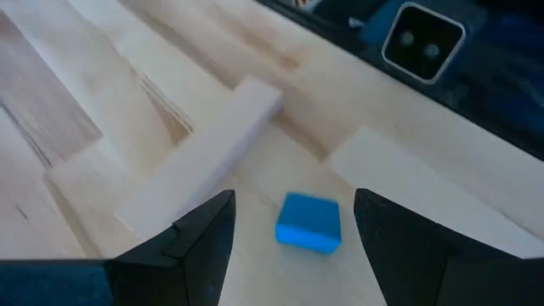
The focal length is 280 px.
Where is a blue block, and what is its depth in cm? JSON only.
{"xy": [308, 220], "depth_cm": 13.3}
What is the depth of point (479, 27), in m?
0.158
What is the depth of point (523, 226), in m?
0.148
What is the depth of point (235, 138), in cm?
17.1
